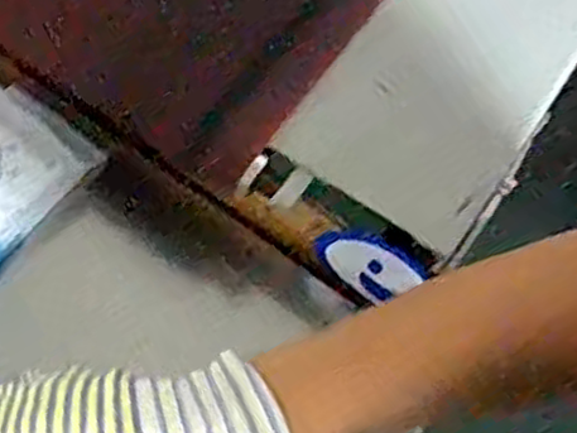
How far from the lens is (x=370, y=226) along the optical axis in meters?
0.51

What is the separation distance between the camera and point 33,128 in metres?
0.52

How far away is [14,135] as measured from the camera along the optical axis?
50.4 cm

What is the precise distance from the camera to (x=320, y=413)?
0.57 metres

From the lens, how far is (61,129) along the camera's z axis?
0.56 meters

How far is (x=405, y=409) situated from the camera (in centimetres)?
54.9

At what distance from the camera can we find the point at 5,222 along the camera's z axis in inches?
18.95

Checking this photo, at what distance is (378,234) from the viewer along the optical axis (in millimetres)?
505
